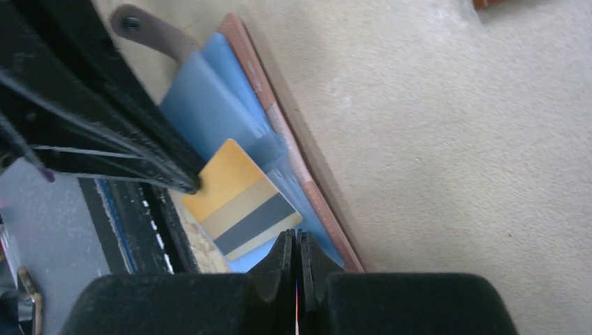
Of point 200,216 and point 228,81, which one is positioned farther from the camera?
point 200,216

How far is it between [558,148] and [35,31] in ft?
0.646

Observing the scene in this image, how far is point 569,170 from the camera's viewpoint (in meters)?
0.101

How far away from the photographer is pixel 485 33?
0.108 m

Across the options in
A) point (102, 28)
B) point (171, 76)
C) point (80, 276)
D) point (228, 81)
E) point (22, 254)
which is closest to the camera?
point (102, 28)

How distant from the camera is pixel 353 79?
0.455ft

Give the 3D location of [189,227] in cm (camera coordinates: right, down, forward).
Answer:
(-8.7, 4.4, 23.5)

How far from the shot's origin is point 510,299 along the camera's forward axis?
117mm

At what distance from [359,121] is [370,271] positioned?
0.074 meters

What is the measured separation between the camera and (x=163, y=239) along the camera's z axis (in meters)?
0.258

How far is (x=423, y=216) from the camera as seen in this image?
0.429ft

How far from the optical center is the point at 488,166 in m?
0.114

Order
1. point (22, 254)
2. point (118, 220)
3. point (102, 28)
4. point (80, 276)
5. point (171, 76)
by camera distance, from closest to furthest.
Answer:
point (102, 28), point (171, 76), point (118, 220), point (80, 276), point (22, 254)

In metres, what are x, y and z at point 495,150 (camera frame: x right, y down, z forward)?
(0.072, -0.008, 0.112)

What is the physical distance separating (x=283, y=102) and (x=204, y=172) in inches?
2.32

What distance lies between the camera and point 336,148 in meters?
0.149

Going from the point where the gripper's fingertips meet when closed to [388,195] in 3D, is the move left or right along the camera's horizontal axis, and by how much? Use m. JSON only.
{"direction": "right", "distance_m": 0.042}

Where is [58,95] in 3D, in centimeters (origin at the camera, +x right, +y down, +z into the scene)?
(-9.6, -3.0, 11.9)

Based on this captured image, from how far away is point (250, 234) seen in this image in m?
0.173

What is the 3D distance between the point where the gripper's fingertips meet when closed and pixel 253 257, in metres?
0.046

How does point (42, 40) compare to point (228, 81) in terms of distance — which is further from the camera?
point (228, 81)

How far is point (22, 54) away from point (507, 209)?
0.186 meters

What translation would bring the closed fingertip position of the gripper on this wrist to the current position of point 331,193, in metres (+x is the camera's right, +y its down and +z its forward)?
(0.018, -0.024, 0.009)

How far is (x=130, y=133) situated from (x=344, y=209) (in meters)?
0.110

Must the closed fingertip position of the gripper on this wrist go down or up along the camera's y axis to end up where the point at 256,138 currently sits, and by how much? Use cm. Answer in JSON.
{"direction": "up", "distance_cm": 5.3}

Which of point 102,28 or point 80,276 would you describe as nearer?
point 102,28
